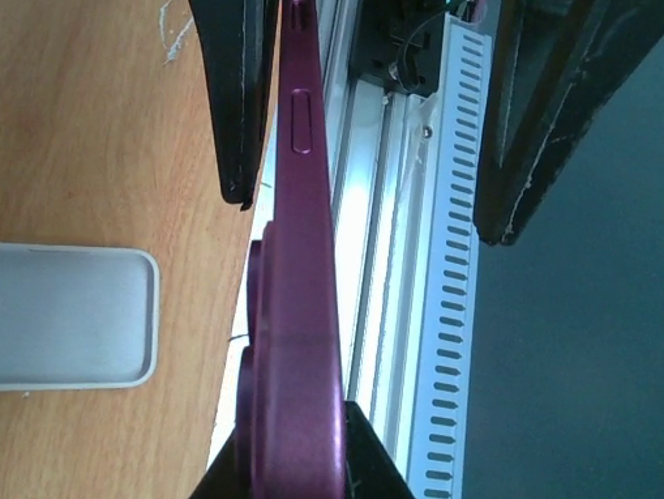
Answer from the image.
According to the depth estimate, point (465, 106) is 40.4 cm from the camera.
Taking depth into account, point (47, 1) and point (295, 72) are 29.6 cm apart.
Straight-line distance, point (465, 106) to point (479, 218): 31.0 cm.
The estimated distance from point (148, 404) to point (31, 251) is 10.5 cm.
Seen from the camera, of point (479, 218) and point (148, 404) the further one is point (148, 404).
